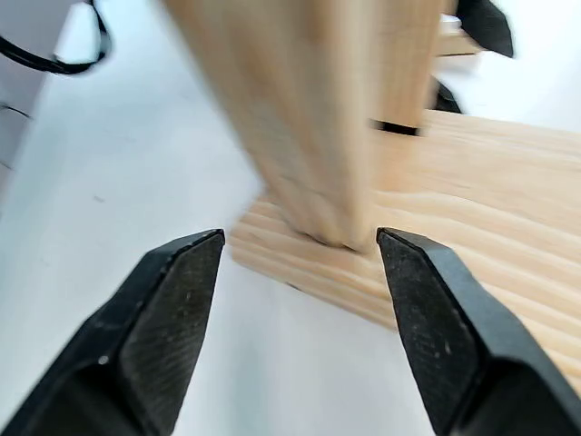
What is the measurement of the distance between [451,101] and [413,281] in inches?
7.14

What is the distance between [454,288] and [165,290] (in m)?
0.064

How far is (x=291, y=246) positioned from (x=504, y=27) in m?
0.222

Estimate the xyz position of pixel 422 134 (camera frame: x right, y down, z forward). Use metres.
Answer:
(0.079, -0.058, 0.172)

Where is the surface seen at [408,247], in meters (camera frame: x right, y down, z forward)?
(0.031, 0.005, 0.076)

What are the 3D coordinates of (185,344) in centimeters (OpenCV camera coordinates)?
(-2.9, 3.0, 7.2)

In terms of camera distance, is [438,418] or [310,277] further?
[310,277]

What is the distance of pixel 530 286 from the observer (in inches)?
4.35

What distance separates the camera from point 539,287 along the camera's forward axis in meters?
0.110

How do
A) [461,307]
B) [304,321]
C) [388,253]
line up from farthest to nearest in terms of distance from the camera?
[304,321]
[388,253]
[461,307]

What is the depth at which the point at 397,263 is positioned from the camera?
8.6 cm

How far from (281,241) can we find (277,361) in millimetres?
60

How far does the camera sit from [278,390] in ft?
0.386

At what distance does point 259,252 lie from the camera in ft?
0.498

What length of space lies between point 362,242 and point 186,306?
0.092m

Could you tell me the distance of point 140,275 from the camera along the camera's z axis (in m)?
0.064

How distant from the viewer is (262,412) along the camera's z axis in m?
0.114

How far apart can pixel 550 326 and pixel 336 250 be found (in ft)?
0.290

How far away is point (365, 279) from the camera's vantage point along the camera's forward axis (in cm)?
13.2

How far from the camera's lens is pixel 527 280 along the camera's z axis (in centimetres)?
11.2

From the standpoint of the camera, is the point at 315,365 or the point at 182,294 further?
the point at 315,365

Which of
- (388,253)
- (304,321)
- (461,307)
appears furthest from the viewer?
(304,321)
